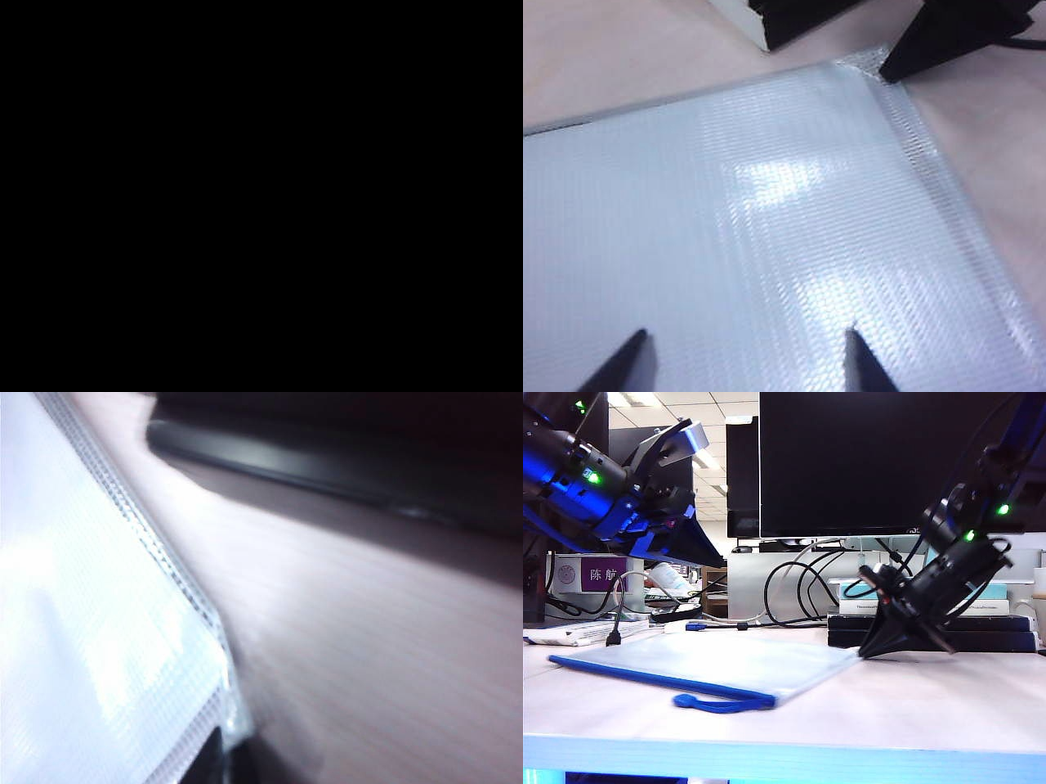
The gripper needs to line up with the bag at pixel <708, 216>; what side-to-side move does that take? left by 36 millimeters
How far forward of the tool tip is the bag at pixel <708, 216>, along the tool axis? 140 millimeters
